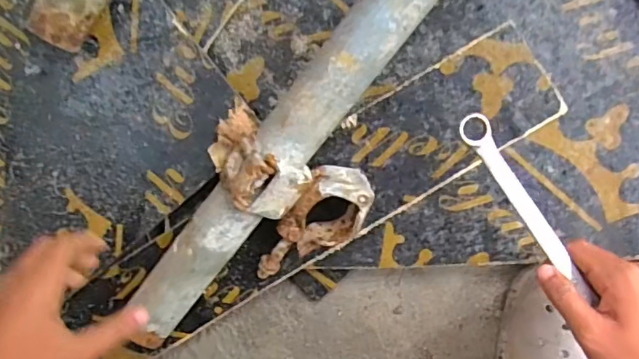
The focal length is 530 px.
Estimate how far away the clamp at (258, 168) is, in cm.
45.0
